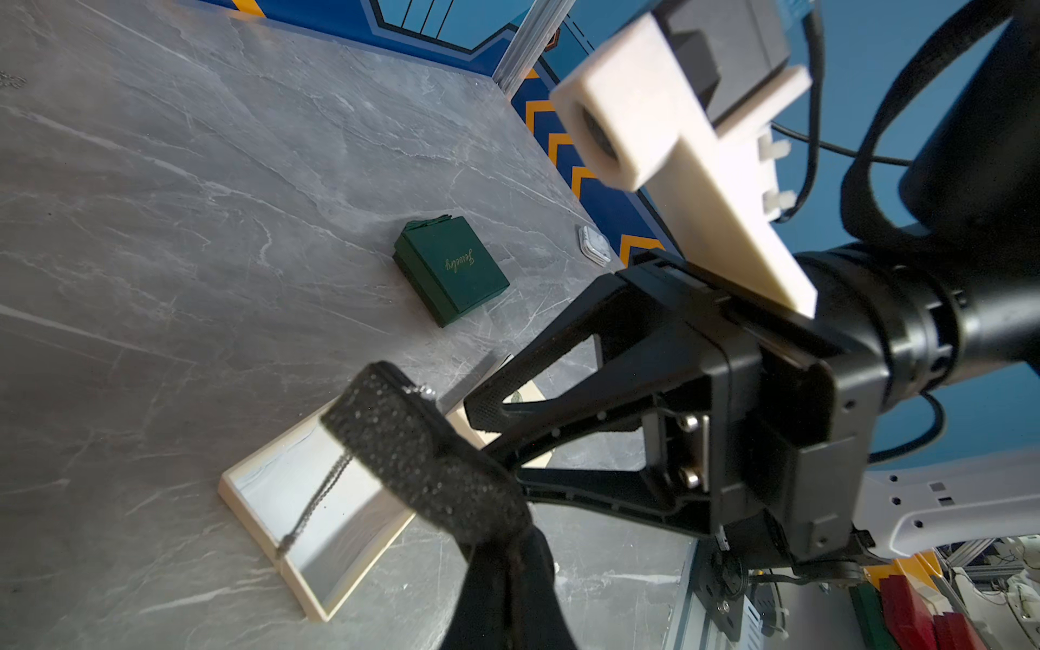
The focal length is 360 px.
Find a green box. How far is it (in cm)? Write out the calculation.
Position in the image: (446, 262)
Endpoints: (417, 221), (475, 306)
Span in pixels = √((475 − 417)² + (306 − 221)²) = 103 px
Real span ≈ 9.5 cm
Distance = focal length × real span ÷ span in pixels = 360 × 9.5 ÷ 103 = 33.2 cm
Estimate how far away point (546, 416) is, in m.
0.116
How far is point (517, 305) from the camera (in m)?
0.428
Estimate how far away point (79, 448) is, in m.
0.176
